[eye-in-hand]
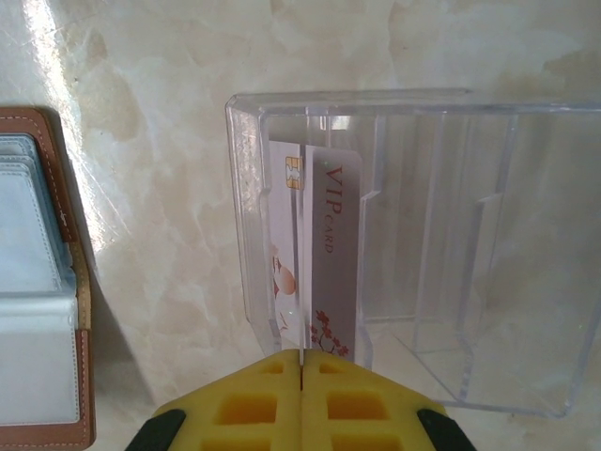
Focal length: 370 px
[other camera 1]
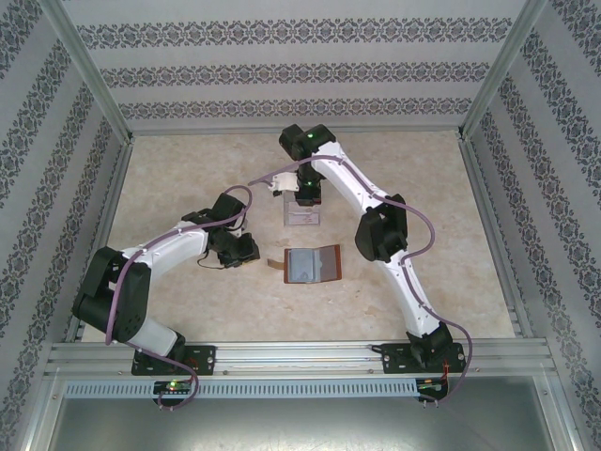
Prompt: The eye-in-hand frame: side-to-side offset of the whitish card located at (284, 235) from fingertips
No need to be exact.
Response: 7 millimetres left

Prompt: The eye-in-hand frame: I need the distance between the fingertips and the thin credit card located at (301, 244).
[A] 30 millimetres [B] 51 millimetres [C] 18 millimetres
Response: B

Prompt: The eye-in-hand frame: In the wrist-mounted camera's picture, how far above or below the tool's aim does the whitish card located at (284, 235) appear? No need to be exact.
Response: 9 millimetres up

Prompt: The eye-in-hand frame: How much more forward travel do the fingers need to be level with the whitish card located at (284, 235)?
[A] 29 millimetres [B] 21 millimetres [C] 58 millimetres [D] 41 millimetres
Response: C

